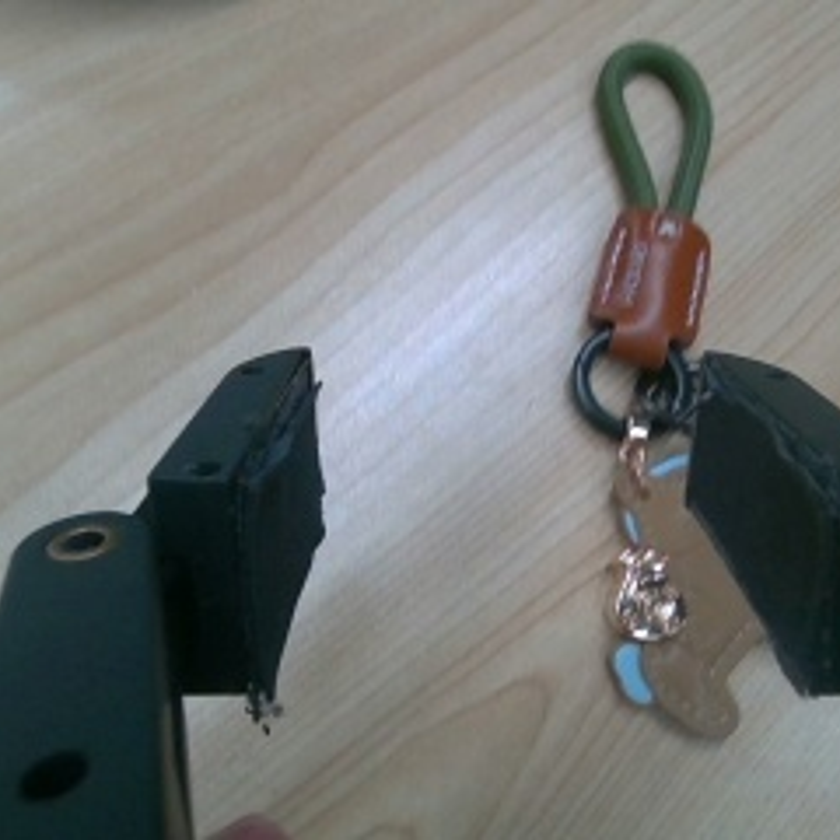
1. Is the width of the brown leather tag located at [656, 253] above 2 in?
no
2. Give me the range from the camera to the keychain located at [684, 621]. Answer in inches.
Depth: 6 in.
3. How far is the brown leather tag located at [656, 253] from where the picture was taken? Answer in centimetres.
Estimated at 18 cm.
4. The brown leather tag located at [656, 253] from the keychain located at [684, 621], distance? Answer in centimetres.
Around 8 cm.
